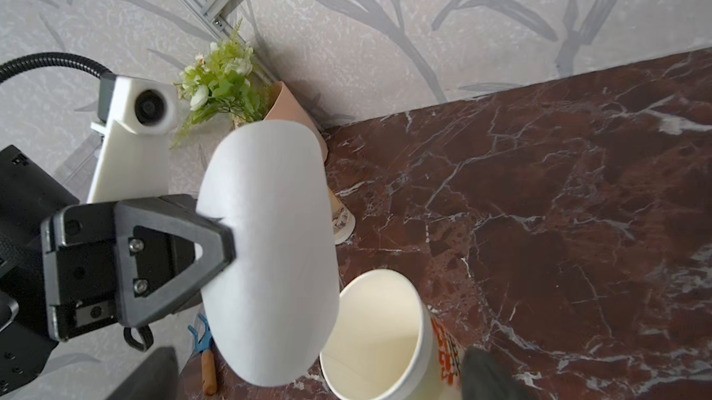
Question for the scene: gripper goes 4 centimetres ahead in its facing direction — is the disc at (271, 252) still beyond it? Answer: Yes
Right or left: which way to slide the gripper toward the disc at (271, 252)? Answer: left
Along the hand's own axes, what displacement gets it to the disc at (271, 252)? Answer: 2.2 centimetres to the left; 2.1 centimetres down; 6.7 centimetres forward
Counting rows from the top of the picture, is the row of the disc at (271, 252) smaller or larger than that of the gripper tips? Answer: Smaller
